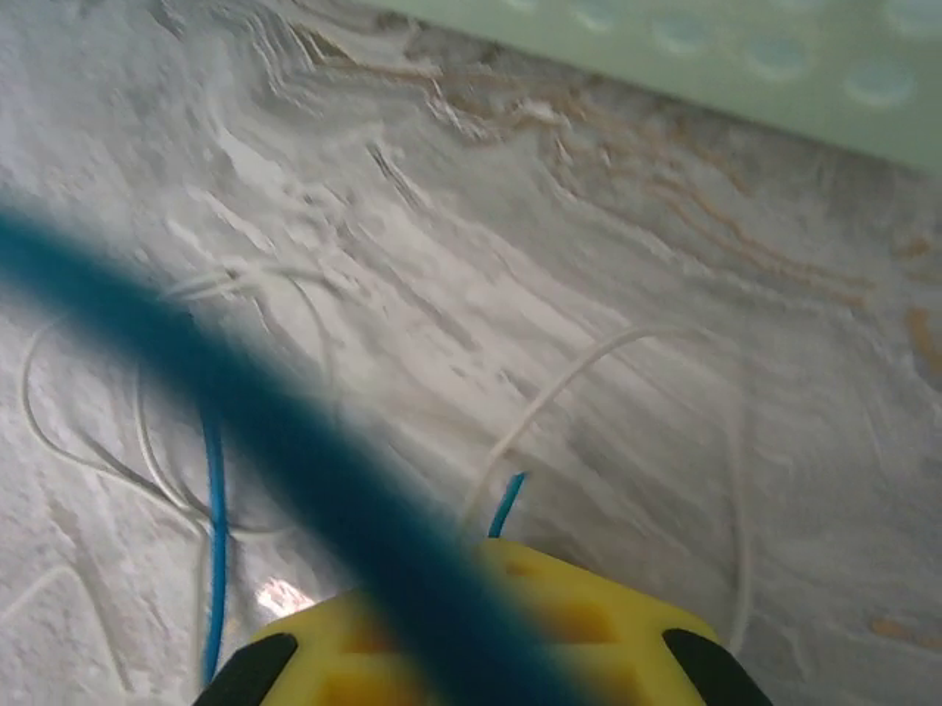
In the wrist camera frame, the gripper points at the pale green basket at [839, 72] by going up.
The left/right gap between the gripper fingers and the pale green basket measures 51 mm right.
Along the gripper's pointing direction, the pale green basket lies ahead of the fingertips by 20 mm.
